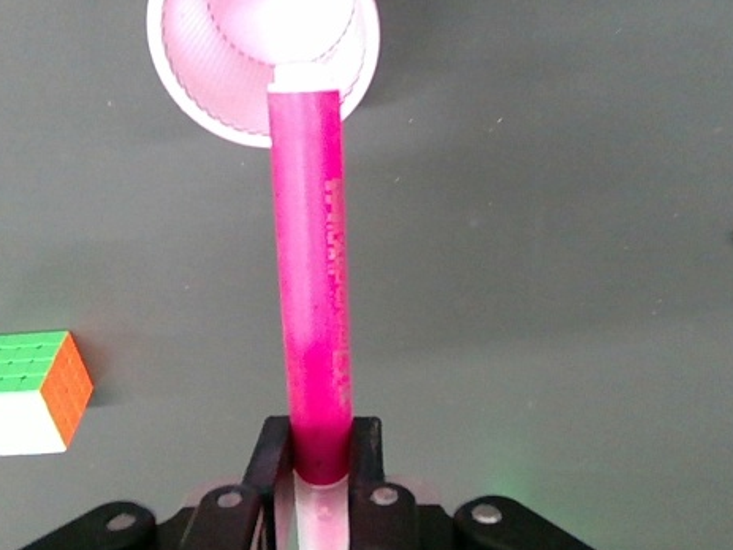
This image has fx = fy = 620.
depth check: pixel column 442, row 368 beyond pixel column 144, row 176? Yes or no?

yes

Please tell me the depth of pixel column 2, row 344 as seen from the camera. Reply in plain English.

43.1 centimetres or so.

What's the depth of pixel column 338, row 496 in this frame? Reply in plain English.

About 15.5 centimetres from the camera.

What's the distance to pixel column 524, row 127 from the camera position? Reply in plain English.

Roughly 36.5 centimetres.

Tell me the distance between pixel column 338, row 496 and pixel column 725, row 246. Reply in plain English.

approx 38.0 centimetres

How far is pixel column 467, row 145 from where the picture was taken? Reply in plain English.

Close to 37.0 centimetres.

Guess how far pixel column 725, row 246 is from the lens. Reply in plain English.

Approximately 42.5 centimetres.

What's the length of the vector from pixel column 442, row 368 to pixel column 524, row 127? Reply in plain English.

I'd say 20.0 centimetres.

